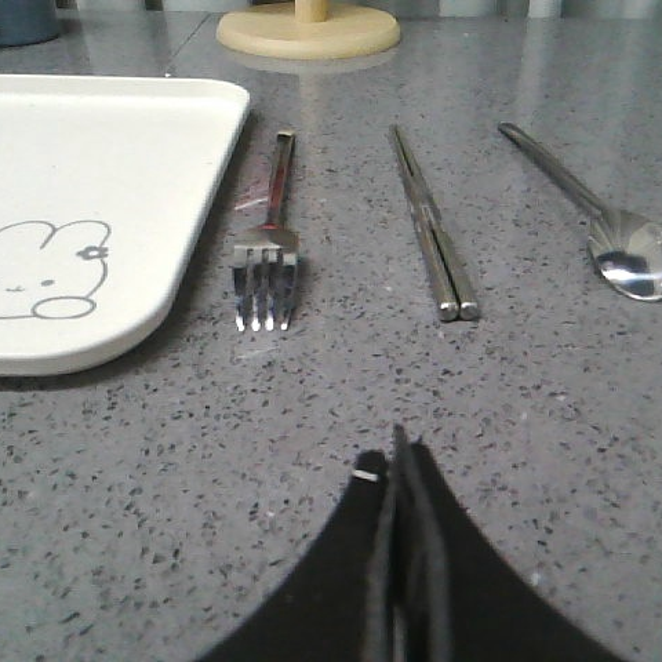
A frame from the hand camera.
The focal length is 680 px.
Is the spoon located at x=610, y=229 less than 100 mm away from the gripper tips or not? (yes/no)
no

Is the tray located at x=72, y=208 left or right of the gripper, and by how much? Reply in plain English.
It's 140 mm to the left.

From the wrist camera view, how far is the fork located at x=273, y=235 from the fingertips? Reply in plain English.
The fork located at x=273, y=235 is 156 mm away.

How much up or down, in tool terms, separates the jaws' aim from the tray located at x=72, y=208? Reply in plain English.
Shift 10 mm up to line up.

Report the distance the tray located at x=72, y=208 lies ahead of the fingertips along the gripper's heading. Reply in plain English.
Looks like 195 mm.

